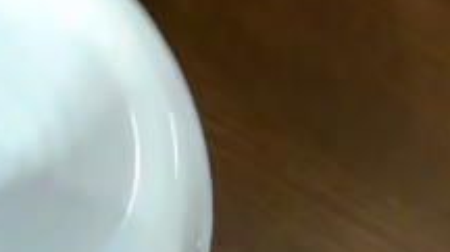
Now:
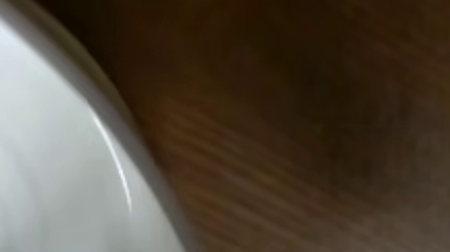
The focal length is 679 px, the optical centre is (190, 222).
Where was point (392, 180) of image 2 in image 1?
[318, 126]
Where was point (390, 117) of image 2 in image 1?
[315, 82]
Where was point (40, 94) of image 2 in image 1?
[84, 57]
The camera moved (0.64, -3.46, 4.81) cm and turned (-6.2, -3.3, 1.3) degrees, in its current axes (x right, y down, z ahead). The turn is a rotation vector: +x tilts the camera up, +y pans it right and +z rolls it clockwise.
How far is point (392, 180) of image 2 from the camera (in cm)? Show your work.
Match in image 1: (318, 126)
Lens distortion: small
With the camera's turn undone = (318, 126) rotated by (6.2, 3.3, -1.3) degrees = (359, 44)
Shift in y = 44 − 180 = -136 px
Pixels from centre = 44 − 222 = -178 px
Depth = (focal length × move down − pixels from centre × move ahead) ÷ shift = (679 × (-3.46) − (-178) × 4.81) ÷ (-136) = (-2349.34 − (-856.18)) ÷ (-136) = -1493.16 ÷ (-136) = 11.0 cm
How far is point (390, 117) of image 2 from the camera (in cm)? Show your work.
Match in image 1: (315, 82)
Lens distortion: small
With the camera's turn undone = (315, 82) rotated by (6.2, 3.3, -1.3) degrees = (356, -2)
Shift in y = -2 − 117 = -119 px
Pixels from centre = -2 − 222 = -224 px
Depth = (focal length × move down − pixels from centre × move ahead) ÷ shift = (679 × (-3.46) − (-224) × 4.81) ÷ (-119) = (-2349.34 − (-1077.44)) ÷ (-119) = -1271.9 ÷ (-119) = 10.7 cm
